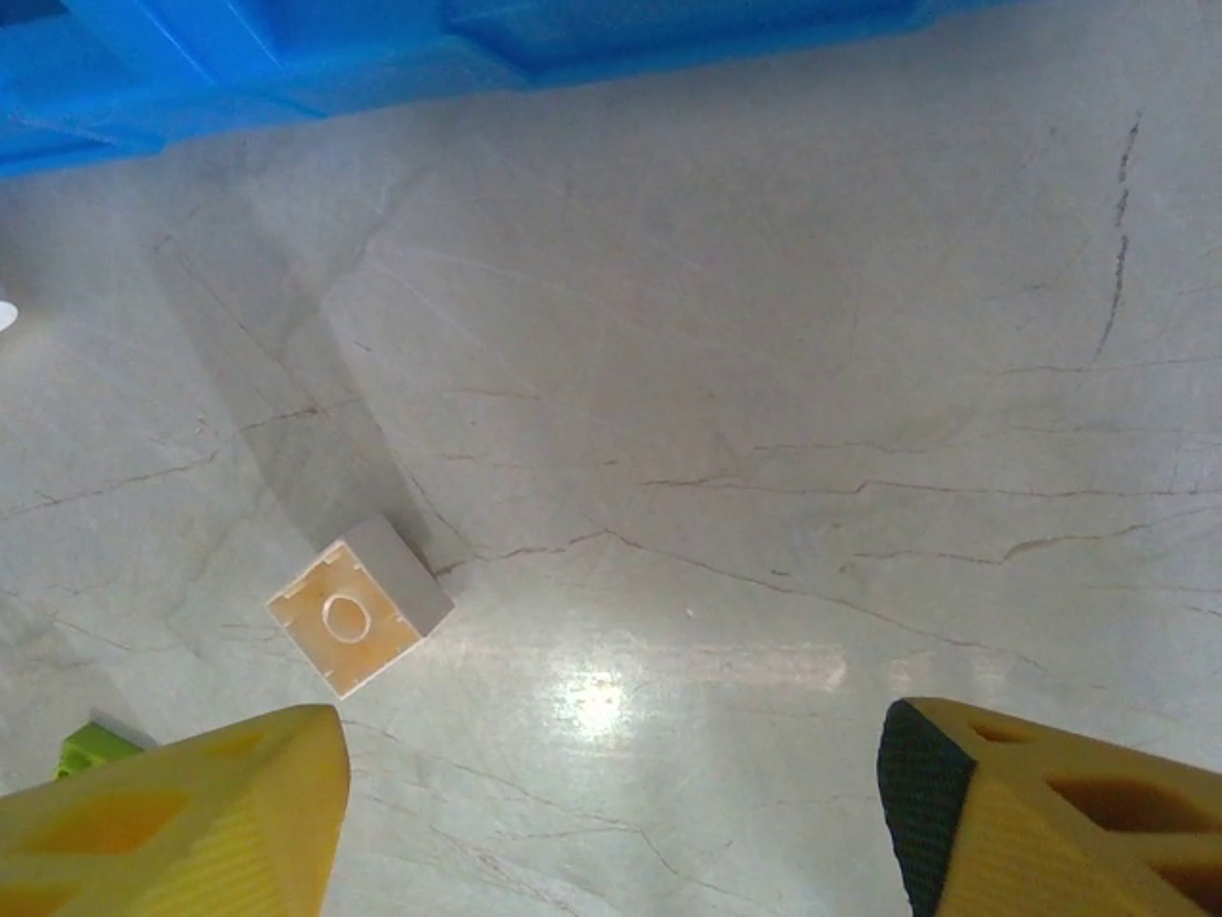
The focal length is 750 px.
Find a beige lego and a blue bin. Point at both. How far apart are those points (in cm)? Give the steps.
Beige lego: pixel (367, 600), depth ~ 18.1 cm
Blue bin: pixel (104, 77), depth ~ 12.4 cm
Offset across the image ~ 10.1 cm
Depth offset = 18.1 - 12.4 = 5.7 cm
Total distance = sqrt(offset across the image**2 + depth offset**2) = sqrt(10.1**2 + 5.7**2) = 11.6 cm
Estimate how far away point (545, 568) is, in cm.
19.1
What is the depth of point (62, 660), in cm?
23.8
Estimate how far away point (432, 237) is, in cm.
17.7
